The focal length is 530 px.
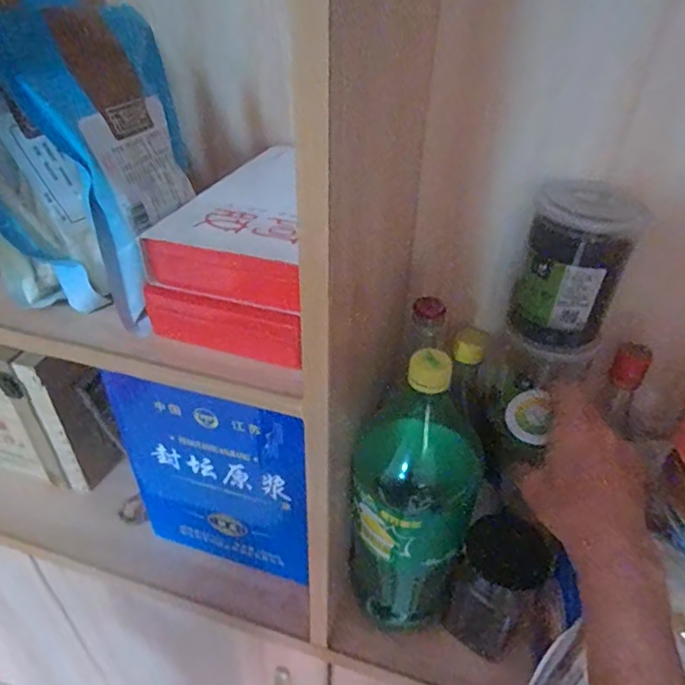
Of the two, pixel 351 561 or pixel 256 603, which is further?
pixel 256 603

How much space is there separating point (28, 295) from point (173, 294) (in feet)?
0.420

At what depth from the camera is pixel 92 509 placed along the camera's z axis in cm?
64.8

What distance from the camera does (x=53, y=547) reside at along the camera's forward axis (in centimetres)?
61.0

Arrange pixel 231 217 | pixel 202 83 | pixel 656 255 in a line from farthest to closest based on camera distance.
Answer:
pixel 202 83, pixel 656 255, pixel 231 217

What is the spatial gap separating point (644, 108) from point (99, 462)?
2.300 ft

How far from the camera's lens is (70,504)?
0.652m

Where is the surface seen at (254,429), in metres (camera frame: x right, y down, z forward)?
(-0.075, 0.074, 0.449)

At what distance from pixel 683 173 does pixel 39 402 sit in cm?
67.0

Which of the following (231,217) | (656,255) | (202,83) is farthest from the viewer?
(202,83)

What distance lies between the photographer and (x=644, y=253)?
47.7 centimetres

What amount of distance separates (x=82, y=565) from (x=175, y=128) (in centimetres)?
49.4

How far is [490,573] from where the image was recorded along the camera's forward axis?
0.484 meters

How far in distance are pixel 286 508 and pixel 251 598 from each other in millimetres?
137

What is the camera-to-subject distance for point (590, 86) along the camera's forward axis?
434mm

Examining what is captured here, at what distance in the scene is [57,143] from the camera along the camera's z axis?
1.134 ft

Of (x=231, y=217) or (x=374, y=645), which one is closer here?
(x=231, y=217)

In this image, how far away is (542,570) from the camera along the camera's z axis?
1.562 feet

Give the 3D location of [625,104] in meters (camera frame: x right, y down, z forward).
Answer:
(0.232, -0.195, 0.430)

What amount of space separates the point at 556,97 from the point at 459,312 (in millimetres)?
216

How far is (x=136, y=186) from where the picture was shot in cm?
35.2

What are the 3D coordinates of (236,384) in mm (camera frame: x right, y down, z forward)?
(-70, 28, 346)
